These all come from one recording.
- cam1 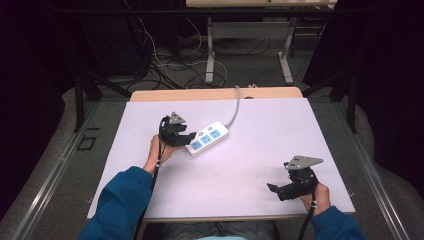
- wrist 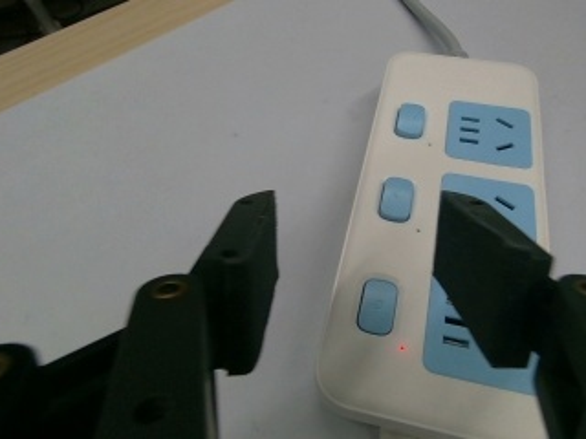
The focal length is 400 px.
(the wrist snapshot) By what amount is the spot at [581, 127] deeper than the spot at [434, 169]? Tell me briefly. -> Just about 41 mm.
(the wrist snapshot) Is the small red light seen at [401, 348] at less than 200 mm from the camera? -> Yes.
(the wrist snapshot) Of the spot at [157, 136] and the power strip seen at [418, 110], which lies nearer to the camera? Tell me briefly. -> The power strip seen at [418, 110], it seems.
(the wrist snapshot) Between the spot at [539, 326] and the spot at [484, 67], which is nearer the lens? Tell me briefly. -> the spot at [539, 326]
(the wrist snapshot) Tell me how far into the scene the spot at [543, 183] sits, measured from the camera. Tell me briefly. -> 145 mm.
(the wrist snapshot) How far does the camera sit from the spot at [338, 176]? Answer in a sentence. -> That's 195 mm.
